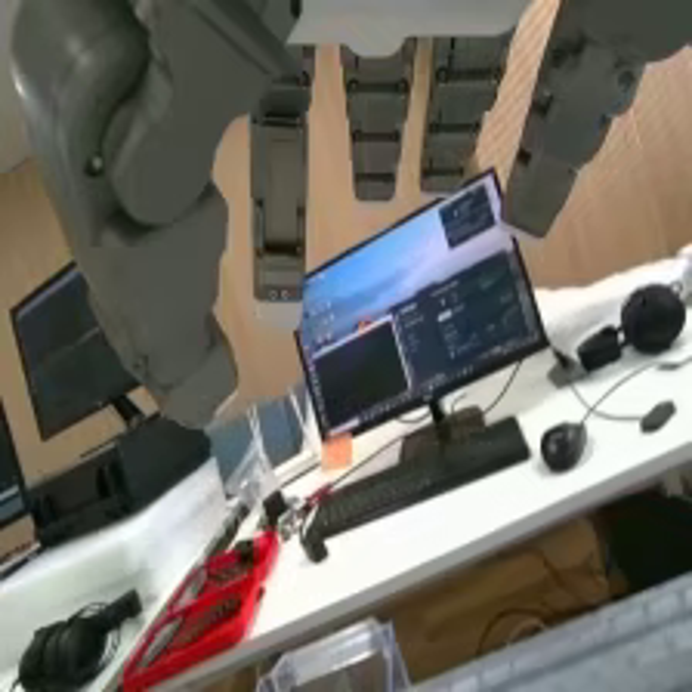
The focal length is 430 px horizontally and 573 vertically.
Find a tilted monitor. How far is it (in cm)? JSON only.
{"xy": [415, 316], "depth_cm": 97.5}
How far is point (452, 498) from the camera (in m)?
0.73
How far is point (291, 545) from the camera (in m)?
0.86
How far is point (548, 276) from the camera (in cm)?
234.7
